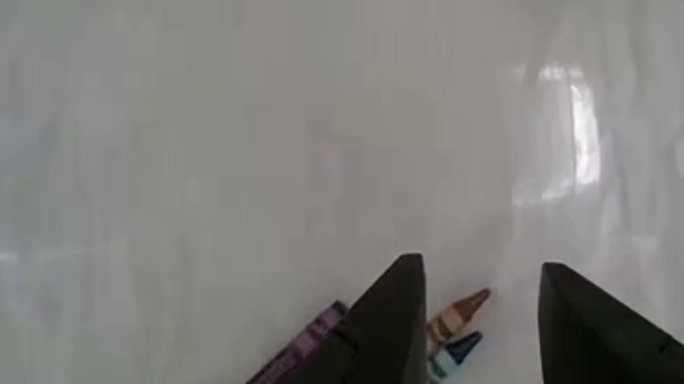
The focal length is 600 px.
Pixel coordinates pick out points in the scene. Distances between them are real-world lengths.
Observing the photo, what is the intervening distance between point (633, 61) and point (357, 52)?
3.78 inches

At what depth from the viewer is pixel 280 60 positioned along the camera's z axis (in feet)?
0.69

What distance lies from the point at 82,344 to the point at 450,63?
0.507 ft

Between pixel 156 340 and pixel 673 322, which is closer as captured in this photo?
pixel 673 322

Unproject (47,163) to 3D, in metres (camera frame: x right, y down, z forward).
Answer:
(-0.099, -0.010, 0.218)

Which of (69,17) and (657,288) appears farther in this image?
(69,17)

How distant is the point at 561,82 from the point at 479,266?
7.0 cm

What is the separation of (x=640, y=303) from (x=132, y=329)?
168 mm

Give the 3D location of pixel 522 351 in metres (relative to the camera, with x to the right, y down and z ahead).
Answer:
(0.059, 0.052, 0.188)

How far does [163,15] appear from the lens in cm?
21.8

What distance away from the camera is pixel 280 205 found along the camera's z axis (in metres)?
0.20

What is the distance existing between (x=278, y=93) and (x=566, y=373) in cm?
15.1

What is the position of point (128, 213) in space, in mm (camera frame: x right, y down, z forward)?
(-70, 7, 212)

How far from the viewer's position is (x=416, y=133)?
0.20m

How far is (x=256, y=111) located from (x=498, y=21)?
0.09m

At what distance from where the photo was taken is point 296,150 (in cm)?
20.6

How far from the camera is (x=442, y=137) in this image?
0.20 meters

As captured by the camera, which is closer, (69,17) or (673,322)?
(673,322)

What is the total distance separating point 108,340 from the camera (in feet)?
0.68

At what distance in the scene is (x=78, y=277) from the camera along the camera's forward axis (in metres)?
0.21

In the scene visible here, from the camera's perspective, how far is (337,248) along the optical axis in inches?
7.89
